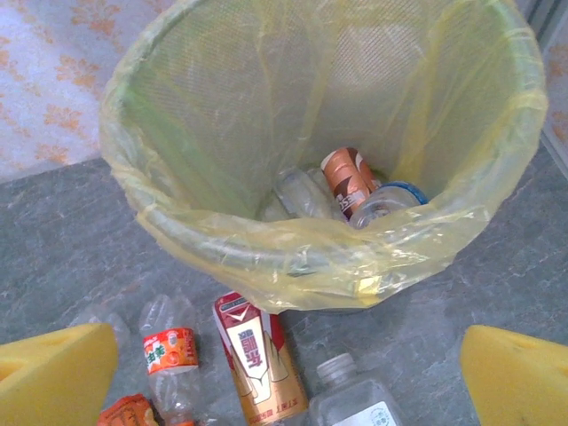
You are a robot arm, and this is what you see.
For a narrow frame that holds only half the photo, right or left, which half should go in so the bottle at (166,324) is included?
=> Left
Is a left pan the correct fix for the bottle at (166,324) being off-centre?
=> Yes
